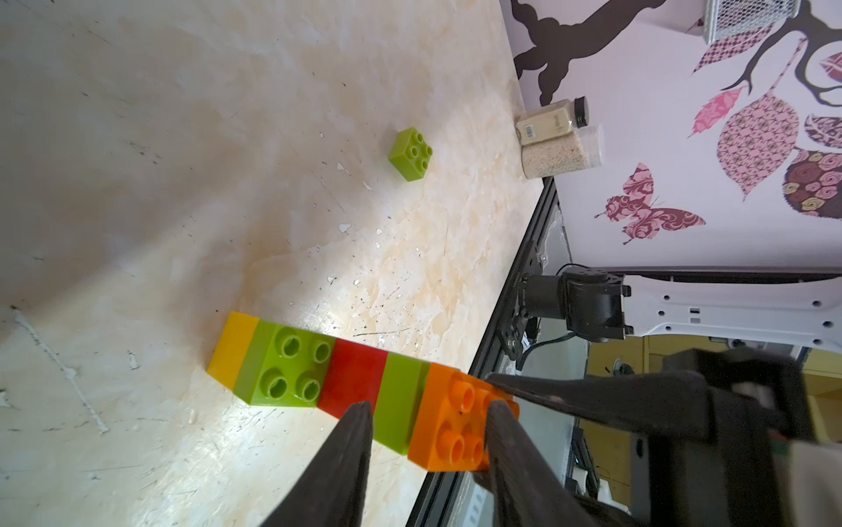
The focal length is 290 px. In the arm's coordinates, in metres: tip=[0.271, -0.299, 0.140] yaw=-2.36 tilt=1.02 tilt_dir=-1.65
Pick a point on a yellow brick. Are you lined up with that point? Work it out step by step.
Yellow brick: at (241, 324)
Where the gripper would land if it went straight down: (311, 380)
Offset right in the image ≈ -0.017 m
Offset up in the image ≈ 0.023 m
Image right, in the arm's axes = (cos(yaw), sin(yaw)) = (cos(-2.36), sin(-2.36)) = (-0.710, -0.704)
Image up, in the arm's axes = (-sin(yaw), cos(yaw)) = (0.704, -0.710)
Move = offset right × image right + offset up × image up = -0.017 × (-0.710, -0.704) + 0.023 × (0.704, -0.710) = (0.028, -0.004) m
New position = tip + move = (0.271, -0.299) + (0.028, -0.004) = (0.299, -0.303) m
Distance to move = √(0.028² + (-0.004)²) = 0.028 m
Lined up (within 0.02 m)? 0.028 ≥ 0.02, so no
